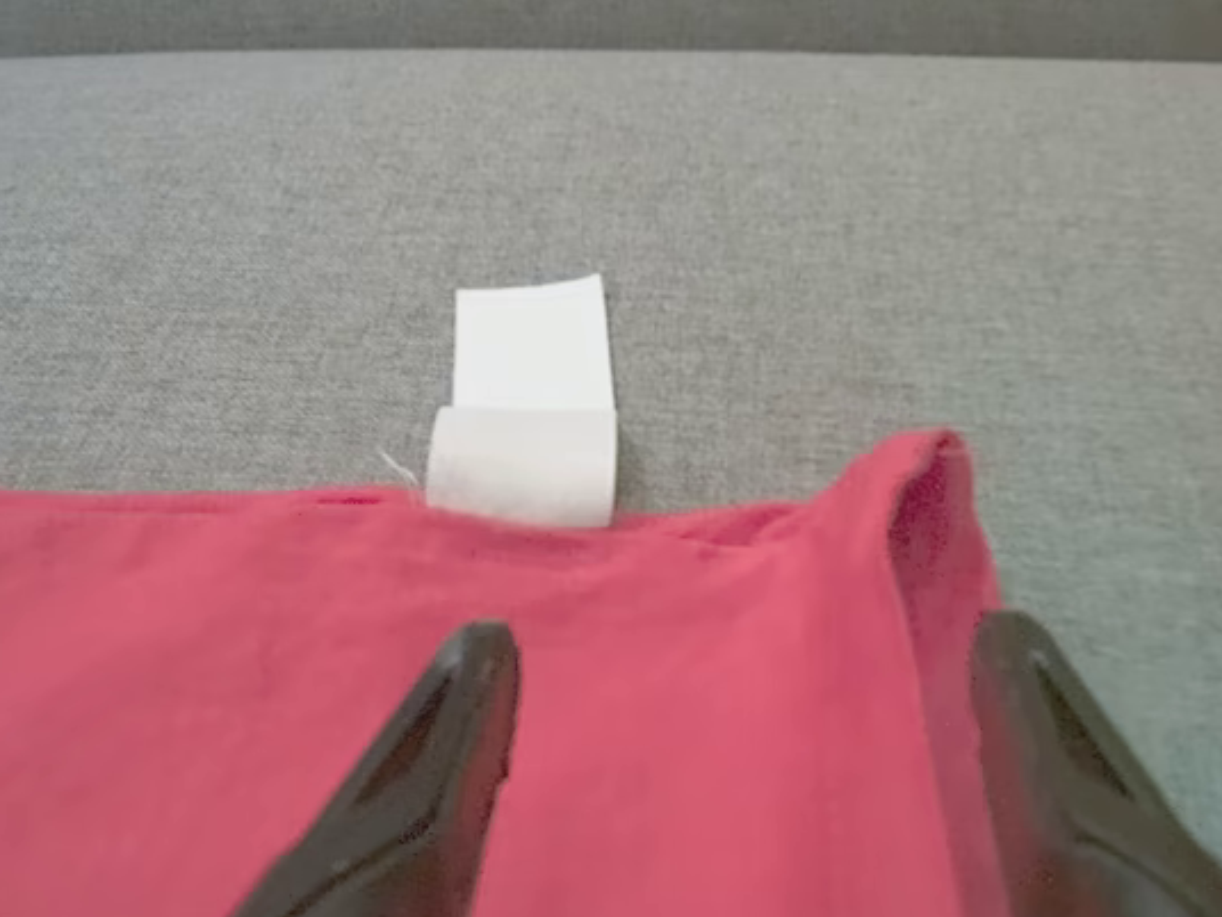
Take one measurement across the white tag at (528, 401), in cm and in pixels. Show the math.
Physical size ≈ 2.5 cm
Edges: (452, 401), (612, 401)
Size in pixels = 612 − 452 = 160 px
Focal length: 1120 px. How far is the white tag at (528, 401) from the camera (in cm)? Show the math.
Distance = focal length × physical size ÷ size in pixels = 1120 × 2.5 ÷ 160 = 17.5 cm
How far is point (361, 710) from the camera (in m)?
0.14
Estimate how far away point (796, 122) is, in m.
0.23
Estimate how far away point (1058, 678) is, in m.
0.10
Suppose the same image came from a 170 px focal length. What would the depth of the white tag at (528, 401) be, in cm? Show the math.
Distance = focal length × physical size ÷ size in pixels = 170 × 2.5 ÷ 160 = 2.7 cm
